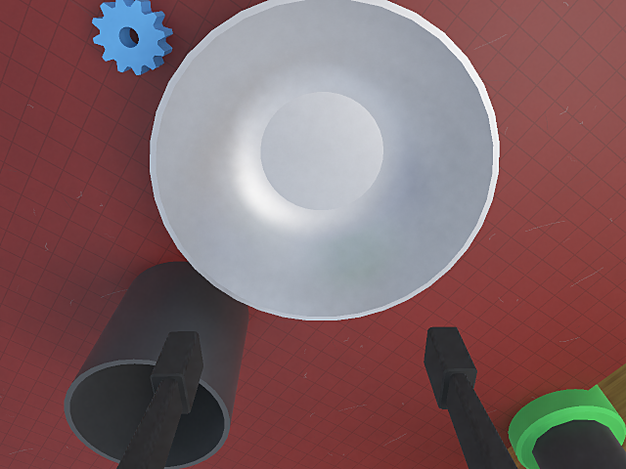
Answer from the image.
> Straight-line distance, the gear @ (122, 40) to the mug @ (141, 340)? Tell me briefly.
A straight line from the gear @ (122, 40) to the mug @ (141, 340) would be 15.6 cm long.
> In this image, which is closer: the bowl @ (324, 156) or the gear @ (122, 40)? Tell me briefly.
Of the bowl @ (324, 156) and the gear @ (122, 40), the camera is closer to the gear.
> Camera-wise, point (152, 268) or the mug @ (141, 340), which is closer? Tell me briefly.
Out of point (152, 268) and the mug @ (141, 340), closest to the camera is the mug @ (141, 340).
